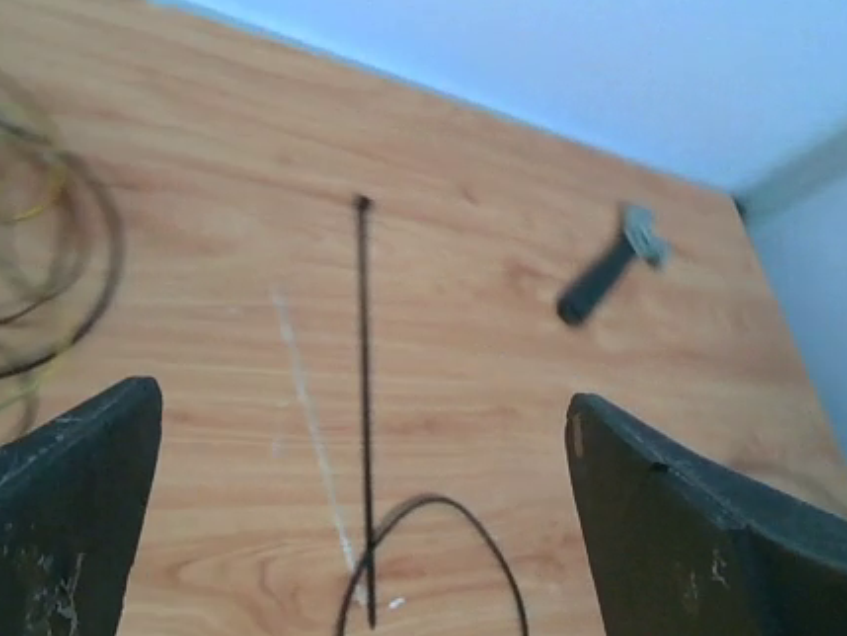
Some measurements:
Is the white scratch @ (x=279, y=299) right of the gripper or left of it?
left

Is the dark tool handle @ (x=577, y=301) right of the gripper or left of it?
right

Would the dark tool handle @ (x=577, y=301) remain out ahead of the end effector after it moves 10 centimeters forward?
yes

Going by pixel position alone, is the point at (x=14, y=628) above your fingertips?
no

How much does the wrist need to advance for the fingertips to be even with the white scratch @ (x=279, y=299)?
185 millimeters

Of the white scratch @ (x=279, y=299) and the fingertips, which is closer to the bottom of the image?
the fingertips

